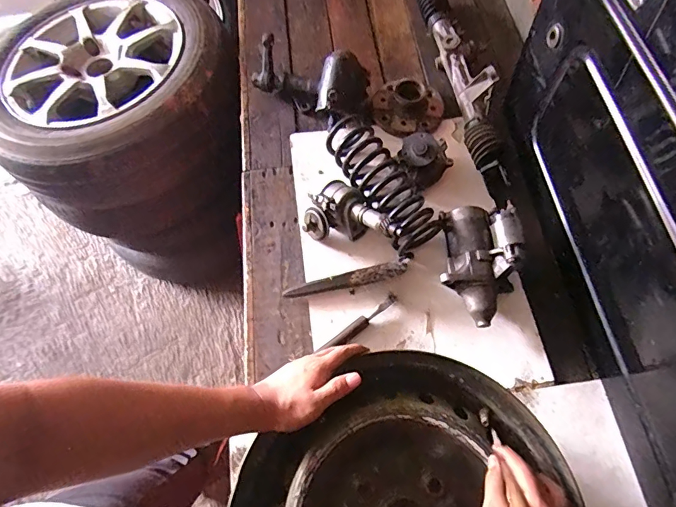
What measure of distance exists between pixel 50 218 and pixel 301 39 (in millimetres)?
1109

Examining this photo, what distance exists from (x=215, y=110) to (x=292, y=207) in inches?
12.09

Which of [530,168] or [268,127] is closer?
[530,168]

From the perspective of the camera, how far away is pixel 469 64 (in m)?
0.879

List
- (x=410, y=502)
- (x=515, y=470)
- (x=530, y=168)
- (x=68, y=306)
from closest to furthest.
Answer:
(x=515, y=470) < (x=410, y=502) < (x=530, y=168) < (x=68, y=306)

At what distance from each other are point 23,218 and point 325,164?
1.274 meters

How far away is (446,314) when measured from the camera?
2.359ft

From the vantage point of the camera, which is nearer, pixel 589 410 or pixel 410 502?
pixel 410 502

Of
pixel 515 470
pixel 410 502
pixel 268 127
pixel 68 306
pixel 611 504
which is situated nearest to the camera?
pixel 515 470

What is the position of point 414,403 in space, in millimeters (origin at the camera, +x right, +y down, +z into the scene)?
(90, 177, 516)

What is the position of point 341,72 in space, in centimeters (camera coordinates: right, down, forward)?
(0.6, -33.4, 81.0)

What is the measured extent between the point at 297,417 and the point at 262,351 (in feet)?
0.812

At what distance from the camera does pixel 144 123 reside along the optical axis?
851 millimetres

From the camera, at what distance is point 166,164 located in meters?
0.920

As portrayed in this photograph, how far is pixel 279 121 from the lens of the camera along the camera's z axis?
0.881 meters

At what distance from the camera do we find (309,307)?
2.381 feet

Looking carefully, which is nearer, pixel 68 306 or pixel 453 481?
pixel 453 481

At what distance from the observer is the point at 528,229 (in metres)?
0.770

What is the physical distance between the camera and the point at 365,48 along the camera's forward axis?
0.985m

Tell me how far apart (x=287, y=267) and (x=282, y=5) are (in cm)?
63.8

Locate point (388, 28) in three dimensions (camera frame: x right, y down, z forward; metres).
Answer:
(0.114, -0.504, 0.982)

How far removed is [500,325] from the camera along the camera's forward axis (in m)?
0.711

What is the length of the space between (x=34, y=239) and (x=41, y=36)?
0.751 metres
